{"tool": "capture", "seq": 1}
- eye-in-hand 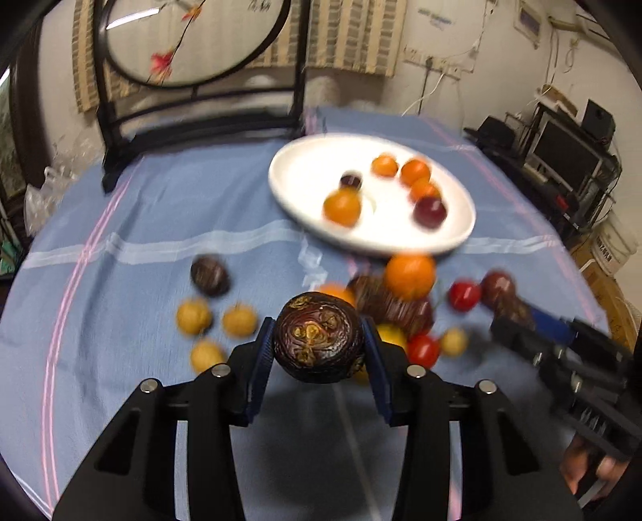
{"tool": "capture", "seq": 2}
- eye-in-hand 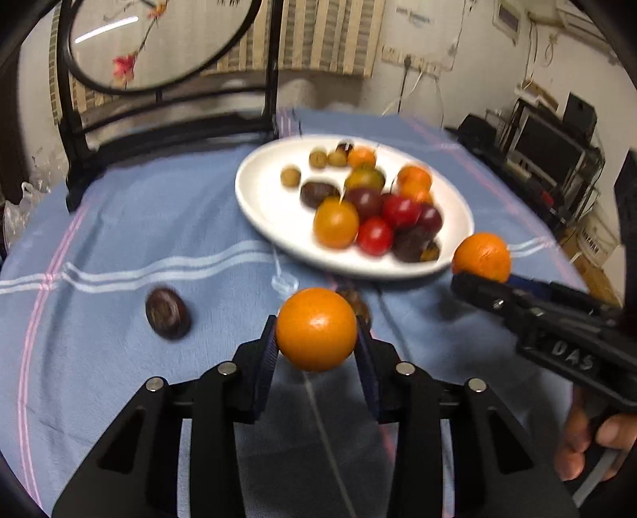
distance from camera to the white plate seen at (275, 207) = 23.6 centimetres.
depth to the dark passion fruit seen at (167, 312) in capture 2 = 13.5 centimetres.
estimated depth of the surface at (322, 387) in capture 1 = 15.1 centimetres.
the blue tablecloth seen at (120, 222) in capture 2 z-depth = 21.1 centimetres.
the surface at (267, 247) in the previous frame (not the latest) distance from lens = 22.5 centimetres.
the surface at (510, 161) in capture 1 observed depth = 78.2 centimetres.
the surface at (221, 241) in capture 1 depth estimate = 22.6 centimetres.
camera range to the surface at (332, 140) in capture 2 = 32.1 centimetres.
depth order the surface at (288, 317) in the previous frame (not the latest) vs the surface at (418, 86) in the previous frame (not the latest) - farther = The surface at (418, 86) in the previous frame (not the latest).
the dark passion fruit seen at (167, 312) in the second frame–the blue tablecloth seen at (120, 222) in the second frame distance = 16.6 centimetres.
